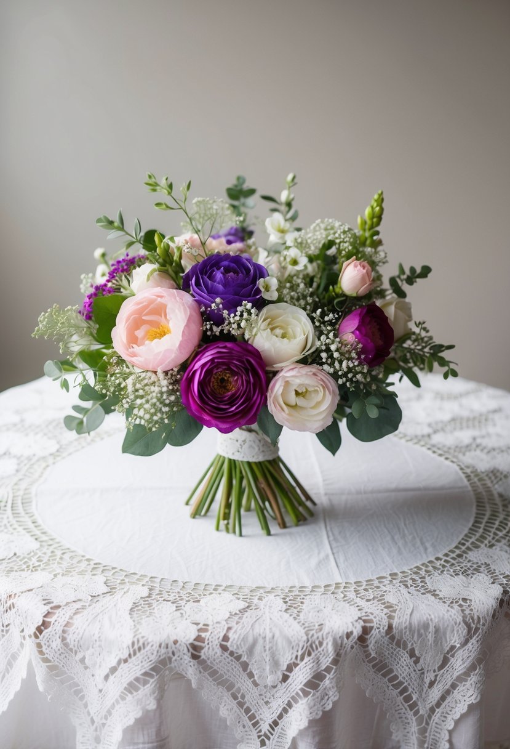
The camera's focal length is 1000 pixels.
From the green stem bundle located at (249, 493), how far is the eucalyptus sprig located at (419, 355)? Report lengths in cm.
19.3 cm
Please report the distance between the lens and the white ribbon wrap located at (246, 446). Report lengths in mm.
864 mm
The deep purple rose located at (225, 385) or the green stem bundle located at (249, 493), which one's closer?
The deep purple rose
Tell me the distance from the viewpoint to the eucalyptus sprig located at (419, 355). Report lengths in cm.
86.7 cm
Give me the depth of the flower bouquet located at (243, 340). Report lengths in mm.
786 mm
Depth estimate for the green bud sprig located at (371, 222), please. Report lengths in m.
0.857 m
